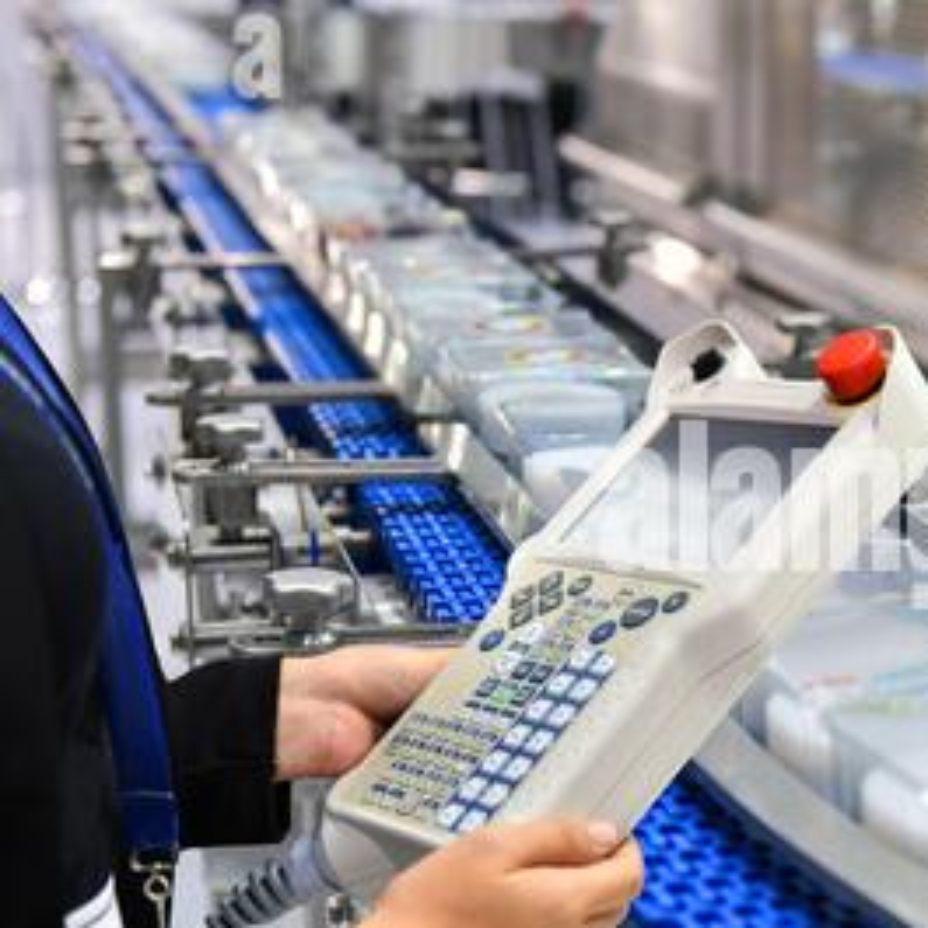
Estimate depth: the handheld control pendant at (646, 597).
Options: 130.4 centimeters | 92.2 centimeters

130.4 centimeters

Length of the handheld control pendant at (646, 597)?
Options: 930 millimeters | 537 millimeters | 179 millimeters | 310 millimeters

310 millimeters

